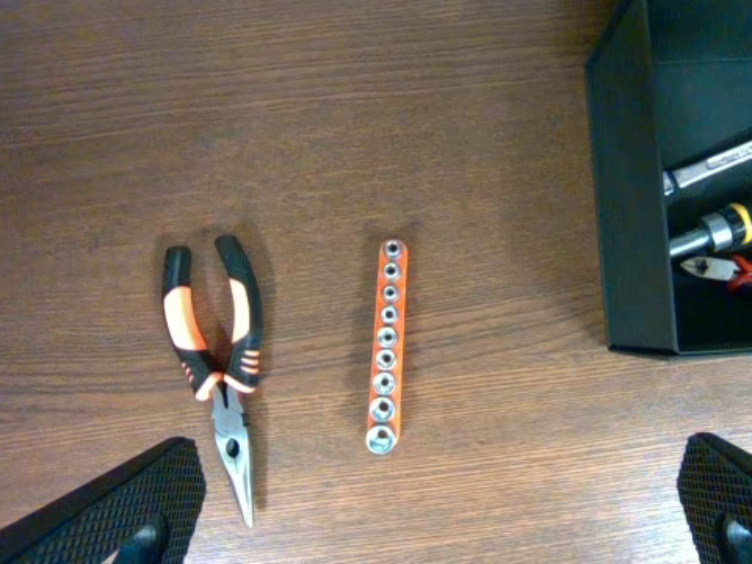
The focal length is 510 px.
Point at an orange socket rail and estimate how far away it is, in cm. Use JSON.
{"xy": [392, 257], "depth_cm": 29.6}
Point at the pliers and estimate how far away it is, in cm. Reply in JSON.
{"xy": [215, 383], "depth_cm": 28.7}
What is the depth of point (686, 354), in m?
0.225
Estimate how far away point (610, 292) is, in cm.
29.9
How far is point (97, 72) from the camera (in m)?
0.319
